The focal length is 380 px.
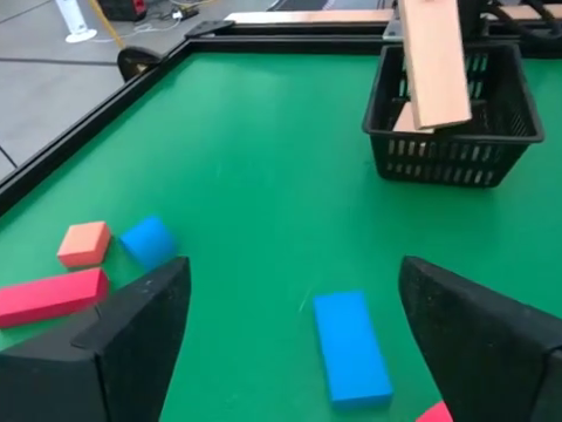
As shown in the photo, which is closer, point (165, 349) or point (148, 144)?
point (165, 349)

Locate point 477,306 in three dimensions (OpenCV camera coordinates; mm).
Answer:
(39, 19, 77)

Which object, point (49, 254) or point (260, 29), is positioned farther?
point (260, 29)

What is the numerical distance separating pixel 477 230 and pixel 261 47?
39.8cm

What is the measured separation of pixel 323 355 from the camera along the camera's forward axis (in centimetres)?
19.7

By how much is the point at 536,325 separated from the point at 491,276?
18.7 centimetres

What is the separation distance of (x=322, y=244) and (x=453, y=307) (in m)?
0.187

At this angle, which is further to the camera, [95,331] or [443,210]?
[443,210]

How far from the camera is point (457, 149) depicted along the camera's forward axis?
266 millimetres

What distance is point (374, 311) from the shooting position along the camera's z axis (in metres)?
0.228

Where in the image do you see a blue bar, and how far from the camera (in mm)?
[350,349], 197 mm

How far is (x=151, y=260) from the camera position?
0.266m

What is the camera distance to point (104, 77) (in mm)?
2936

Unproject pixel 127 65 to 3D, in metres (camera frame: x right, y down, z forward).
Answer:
(-0.223, -0.211, 0.536)

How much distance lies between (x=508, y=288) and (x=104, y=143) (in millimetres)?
393

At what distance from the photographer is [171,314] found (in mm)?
88

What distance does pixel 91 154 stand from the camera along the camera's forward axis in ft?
1.297

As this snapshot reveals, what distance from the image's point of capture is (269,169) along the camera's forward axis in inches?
13.39
